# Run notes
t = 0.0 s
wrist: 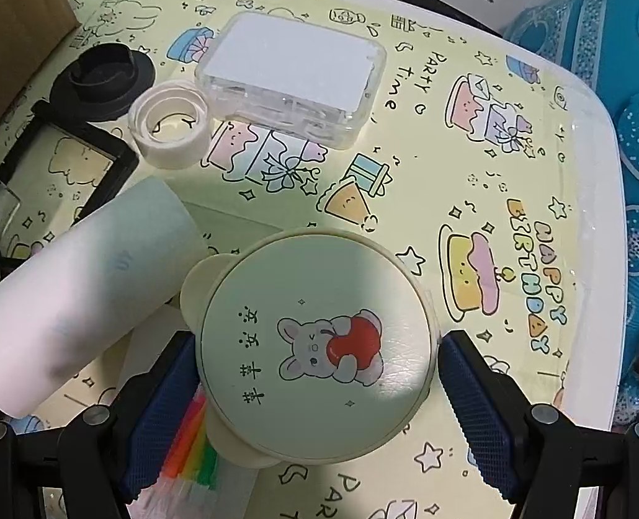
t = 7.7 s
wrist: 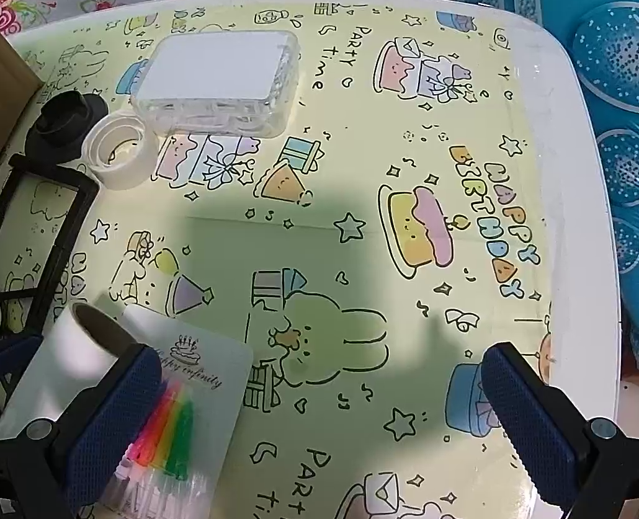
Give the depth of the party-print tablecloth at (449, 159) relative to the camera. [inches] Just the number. 7.0
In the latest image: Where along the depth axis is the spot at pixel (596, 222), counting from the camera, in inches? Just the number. 6.4
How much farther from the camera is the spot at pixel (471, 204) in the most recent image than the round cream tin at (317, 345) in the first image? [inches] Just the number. 2.3
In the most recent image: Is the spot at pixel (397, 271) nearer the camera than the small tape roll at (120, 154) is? yes
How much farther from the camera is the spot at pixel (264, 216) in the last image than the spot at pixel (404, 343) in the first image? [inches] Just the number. 2.4
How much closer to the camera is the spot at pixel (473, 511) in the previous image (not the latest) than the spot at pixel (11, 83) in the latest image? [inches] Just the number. 1.7
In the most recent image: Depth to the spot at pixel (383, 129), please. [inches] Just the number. 7.3
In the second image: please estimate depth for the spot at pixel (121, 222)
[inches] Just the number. 7.0
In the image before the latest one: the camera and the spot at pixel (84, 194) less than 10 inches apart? yes
